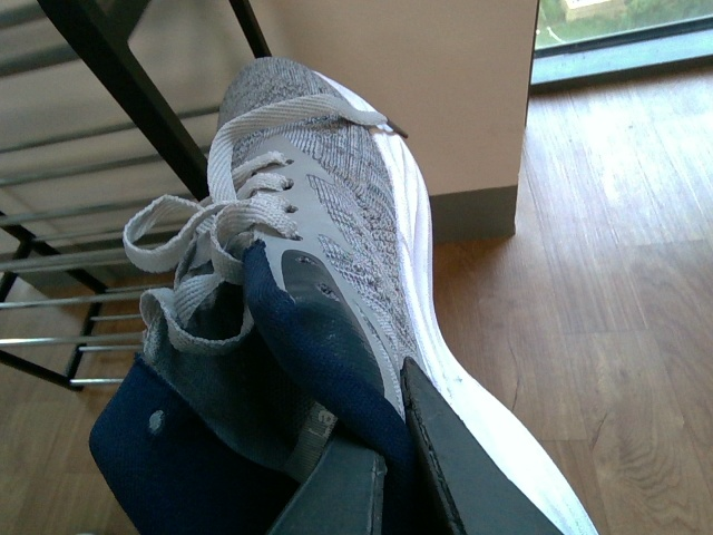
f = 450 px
Operator: Find the distance between the rack at <101, 67> and the camera.
1) 454 mm 2) 267 mm
Robot: 2
Operator: Could you work out the distance between the point at <335, 175> and the point at <525, 268>?
1) 248 mm 2) 585 mm 3) 898 mm 4) 381 mm
Robot: 2
Operator: Guess how far the point at <570, 158> is from the lens.
1) 490 mm 2) 759 mm 3) 317 mm 4) 1175 mm
Robot: 2
Operator: In terms of distance to the camera, which is greater: the point at <525, 268> or the point at <335, 175>?
1) the point at <525, 268> 2) the point at <335, 175>
Robot: 1
Operator: Is the distance from the camera to the point at <390, 381> greater than the distance to the point at <670, 221>?
1) No 2) Yes
Robot: 1
